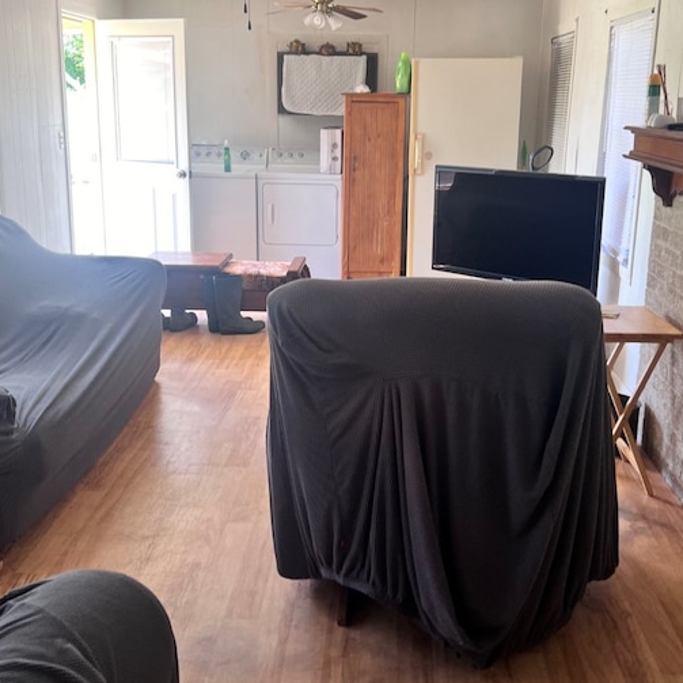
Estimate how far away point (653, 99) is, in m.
3.176
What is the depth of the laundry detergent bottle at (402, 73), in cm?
600.0
